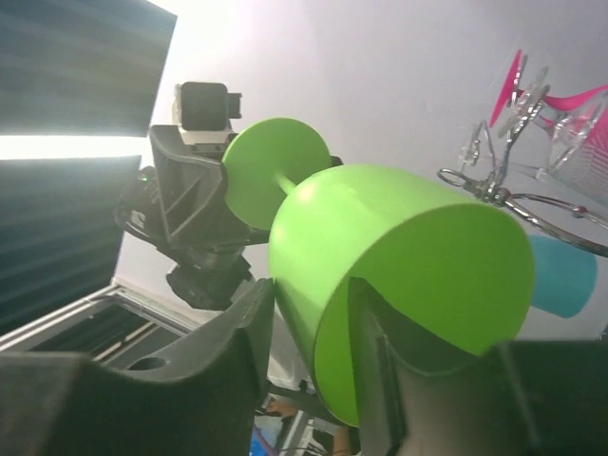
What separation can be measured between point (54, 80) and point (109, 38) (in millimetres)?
355

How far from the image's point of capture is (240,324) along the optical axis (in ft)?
0.314

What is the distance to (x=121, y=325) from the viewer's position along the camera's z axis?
357.6 cm

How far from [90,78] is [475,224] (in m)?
2.422

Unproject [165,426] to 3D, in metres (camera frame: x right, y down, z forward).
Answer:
(-0.017, 0.024, 0.049)

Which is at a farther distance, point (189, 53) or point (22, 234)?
point (22, 234)

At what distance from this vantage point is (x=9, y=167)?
1999 mm

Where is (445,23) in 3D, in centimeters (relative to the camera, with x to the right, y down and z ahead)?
(24.2, -35.0, 69.7)

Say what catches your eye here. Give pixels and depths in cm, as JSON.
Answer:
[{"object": "bowl", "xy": [397, 247], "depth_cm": 11.9}]

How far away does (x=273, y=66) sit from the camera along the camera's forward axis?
0.800 meters

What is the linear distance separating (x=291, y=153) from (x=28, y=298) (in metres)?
2.933

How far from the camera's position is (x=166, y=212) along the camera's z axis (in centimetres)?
29.3

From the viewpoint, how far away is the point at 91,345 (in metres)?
3.361

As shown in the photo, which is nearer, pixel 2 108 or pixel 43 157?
pixel 2 108

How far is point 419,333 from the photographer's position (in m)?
0.089

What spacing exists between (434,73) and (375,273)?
0.696 metres

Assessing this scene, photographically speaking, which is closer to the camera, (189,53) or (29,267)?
(189,53)

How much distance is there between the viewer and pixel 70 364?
0.111ft
